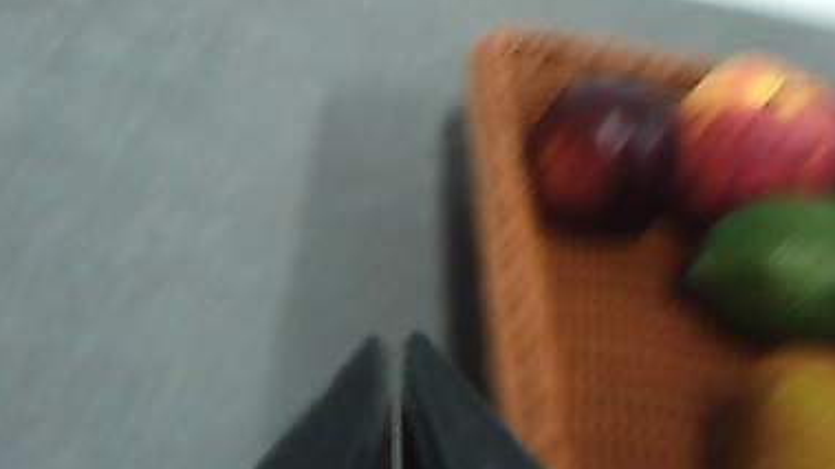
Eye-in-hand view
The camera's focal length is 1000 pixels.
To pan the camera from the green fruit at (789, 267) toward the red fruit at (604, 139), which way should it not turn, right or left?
Right
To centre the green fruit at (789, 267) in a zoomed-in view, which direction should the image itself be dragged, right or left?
Left
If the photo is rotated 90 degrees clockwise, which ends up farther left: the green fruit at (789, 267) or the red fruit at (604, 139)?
The green fruit
